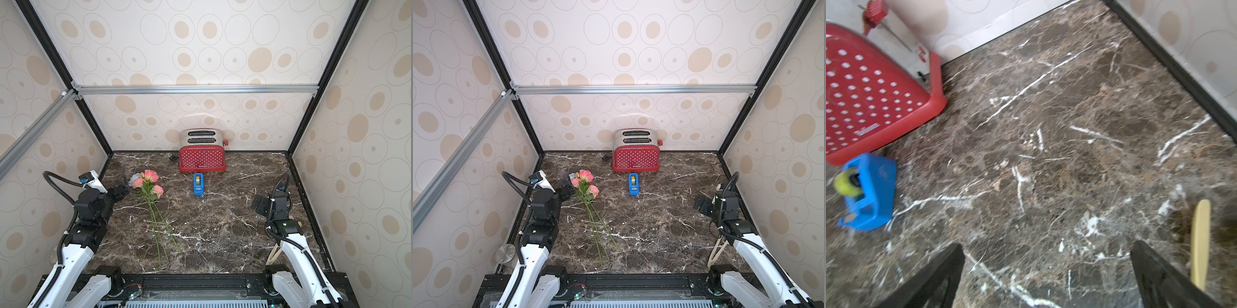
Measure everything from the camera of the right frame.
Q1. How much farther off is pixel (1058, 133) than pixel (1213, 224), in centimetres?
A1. 10.7

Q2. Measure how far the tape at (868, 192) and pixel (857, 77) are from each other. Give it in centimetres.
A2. 16.9

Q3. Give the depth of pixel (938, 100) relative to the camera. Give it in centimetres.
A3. 35.9

